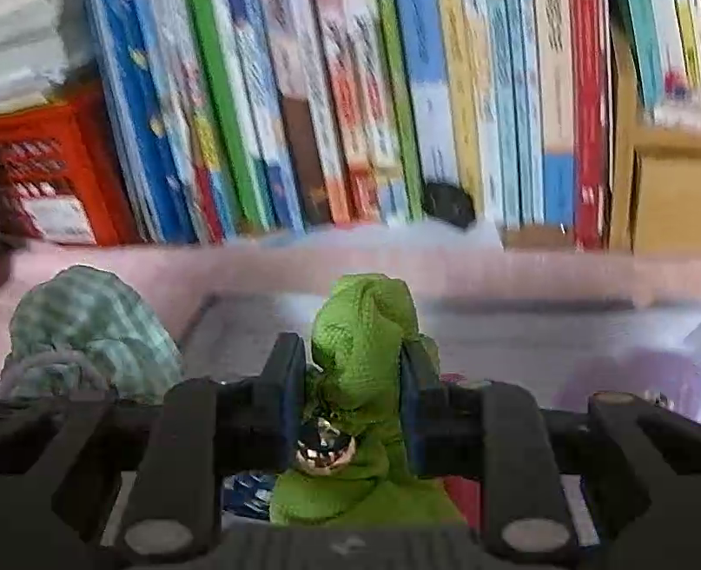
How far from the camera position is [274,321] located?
0.39 metres

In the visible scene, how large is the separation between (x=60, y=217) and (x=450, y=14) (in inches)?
13.77

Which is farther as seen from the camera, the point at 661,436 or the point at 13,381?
the point at 13,381

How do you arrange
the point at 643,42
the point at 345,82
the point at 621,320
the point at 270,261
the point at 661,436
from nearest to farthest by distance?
the point at 661,436 < the point at 621,320 < the point at 643,42 < the point at 345,82 < the point at 270,261

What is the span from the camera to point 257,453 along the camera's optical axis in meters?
0.09

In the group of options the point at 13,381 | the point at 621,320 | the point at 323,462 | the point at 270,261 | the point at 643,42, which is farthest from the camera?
the point at 270,261

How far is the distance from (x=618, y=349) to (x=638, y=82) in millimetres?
181

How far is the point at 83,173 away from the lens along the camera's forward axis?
1.515 feet

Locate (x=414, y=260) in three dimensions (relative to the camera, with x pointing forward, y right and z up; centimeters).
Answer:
(44.8, 4.4, 1.7)

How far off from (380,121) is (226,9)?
13.3cm

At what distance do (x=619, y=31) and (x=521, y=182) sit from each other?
131 millimetres

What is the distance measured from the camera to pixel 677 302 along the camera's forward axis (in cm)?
33.1

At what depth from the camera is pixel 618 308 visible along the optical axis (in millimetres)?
337

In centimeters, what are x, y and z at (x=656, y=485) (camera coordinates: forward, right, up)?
(6.6, 3.5, -2.4)

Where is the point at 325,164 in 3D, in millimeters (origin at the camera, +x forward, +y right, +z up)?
(469, -19, 88)

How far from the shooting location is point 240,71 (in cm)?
43.4

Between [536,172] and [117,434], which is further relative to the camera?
[536,172]

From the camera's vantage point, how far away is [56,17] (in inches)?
15.00

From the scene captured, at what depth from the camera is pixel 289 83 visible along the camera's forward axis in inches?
17.18

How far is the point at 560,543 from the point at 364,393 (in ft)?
0.23

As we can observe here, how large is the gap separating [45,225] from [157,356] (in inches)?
13.77

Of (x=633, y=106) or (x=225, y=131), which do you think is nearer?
(x=633, y=106)

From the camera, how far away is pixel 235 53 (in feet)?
1.39
